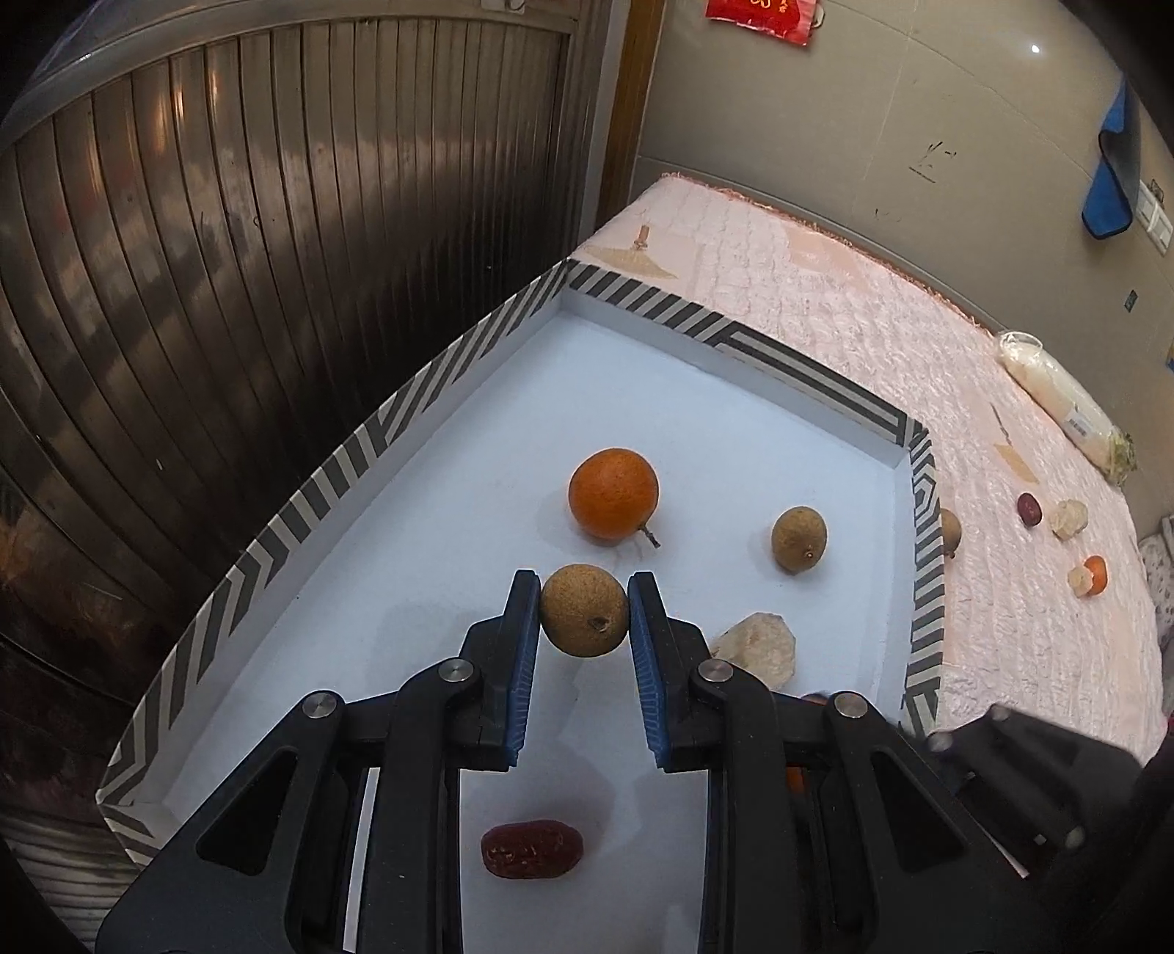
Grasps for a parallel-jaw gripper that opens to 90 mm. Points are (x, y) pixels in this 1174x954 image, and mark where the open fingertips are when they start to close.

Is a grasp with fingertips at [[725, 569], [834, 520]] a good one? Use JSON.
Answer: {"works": true}

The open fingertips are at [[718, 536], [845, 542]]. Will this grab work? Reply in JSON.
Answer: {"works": true}

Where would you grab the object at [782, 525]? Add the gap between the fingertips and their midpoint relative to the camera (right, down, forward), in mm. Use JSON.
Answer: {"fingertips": [[752, 508], [825, 589]], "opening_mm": 47, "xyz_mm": [86, 28, 171]}

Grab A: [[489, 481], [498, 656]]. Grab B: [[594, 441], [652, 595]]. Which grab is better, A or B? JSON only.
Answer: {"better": "B", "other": "misses"}

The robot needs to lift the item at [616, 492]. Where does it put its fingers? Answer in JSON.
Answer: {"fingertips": [[602, 445], [616, 599]]}

